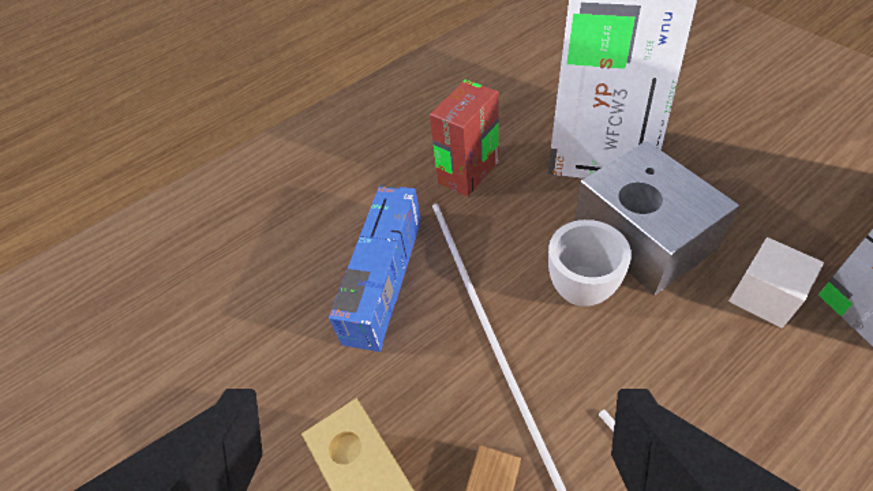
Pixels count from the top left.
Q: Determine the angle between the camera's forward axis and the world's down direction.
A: Approx. 38 degrees.
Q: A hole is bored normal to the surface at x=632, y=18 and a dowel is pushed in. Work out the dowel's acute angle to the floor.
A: Approx. 20 degrees.
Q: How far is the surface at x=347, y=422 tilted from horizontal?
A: Approx. 0 degrees.
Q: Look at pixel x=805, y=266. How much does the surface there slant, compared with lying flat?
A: Approx. 0 degrees.
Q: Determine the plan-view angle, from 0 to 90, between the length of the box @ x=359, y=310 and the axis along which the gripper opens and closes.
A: Approx. 77 degrees.
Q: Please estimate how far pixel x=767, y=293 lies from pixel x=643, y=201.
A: Approx. 10 centimetres.
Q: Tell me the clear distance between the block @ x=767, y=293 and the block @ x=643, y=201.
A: Approx. 2 centimetres.
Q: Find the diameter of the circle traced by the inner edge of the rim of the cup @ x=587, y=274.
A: Approx. 4 centimetres.
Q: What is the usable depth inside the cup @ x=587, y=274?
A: Approx. 4 centimetres.
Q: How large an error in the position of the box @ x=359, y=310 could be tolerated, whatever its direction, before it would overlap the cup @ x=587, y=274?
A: Approx. 10 centimetres.
